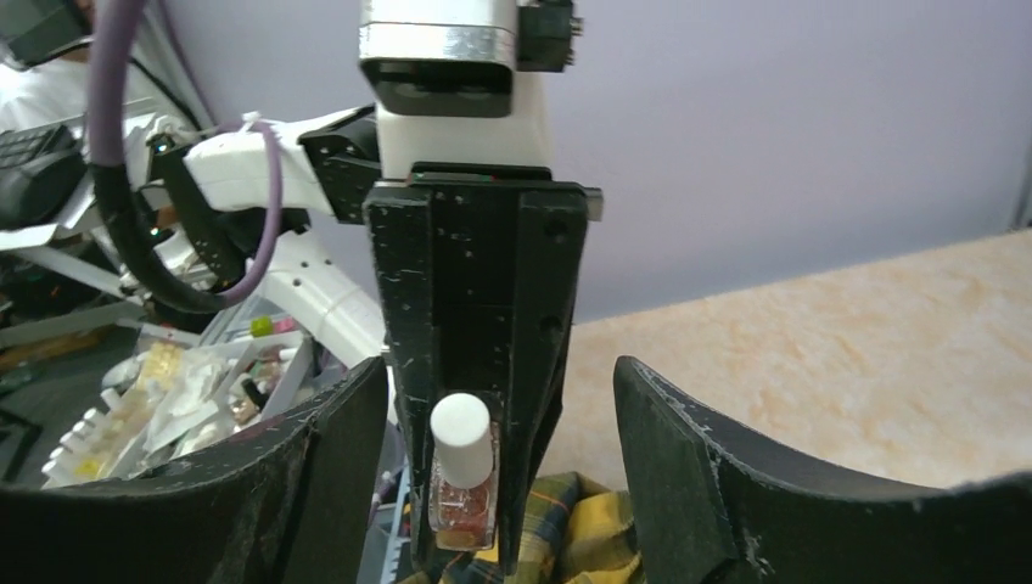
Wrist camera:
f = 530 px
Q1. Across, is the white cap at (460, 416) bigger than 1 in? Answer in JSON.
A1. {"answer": false}

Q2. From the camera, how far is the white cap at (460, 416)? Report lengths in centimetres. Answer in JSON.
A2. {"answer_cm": 13.7}

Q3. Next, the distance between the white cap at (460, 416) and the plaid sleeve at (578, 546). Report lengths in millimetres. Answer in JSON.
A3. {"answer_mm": 303}

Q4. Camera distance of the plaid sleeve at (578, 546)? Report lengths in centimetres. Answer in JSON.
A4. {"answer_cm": 39.0}

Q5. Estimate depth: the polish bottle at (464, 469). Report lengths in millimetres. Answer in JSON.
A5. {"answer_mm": 146}

